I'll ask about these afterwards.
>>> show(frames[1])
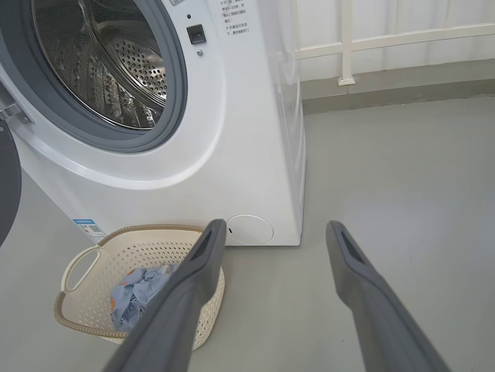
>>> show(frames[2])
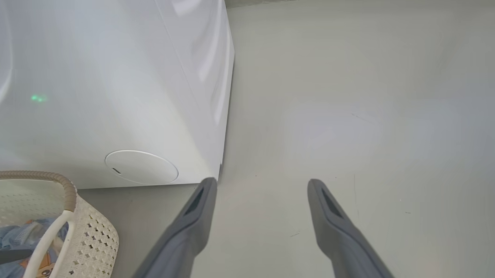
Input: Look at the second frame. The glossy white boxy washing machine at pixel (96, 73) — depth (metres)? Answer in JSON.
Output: {"answer_m": 0.213}
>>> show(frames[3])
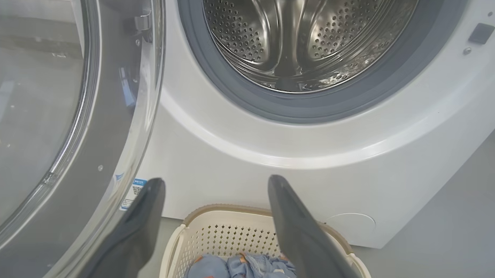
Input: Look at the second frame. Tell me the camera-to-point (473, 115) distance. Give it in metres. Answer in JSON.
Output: {"answer_m": 0.422}
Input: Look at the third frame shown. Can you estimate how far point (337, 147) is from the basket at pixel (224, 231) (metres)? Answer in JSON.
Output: {"answer_m": 0.247}
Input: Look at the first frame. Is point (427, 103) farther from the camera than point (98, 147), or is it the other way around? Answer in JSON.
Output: {"answer": "point (427, 103)"}
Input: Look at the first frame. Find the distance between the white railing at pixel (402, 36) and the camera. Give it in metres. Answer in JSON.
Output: {"answer_m": 0.909}
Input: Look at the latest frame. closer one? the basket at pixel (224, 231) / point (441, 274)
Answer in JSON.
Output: {"answer": "basket at pixel (224, 231)"}
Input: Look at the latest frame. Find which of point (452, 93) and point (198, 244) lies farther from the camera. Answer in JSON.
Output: {"answer": "point (198, 244)"}
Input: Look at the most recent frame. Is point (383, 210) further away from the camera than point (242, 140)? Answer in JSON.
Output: {"answer": true}
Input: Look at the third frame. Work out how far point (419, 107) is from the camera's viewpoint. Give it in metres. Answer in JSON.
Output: {"answer_m": 0.377}
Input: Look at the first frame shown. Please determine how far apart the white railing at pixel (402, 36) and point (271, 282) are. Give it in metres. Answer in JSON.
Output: {"answer_m": 1.004}
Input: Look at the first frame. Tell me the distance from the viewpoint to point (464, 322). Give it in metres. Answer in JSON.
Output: {"answer_m": 0.386}
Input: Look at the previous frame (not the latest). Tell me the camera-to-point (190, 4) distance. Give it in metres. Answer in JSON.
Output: {"answer_m": 0.295}
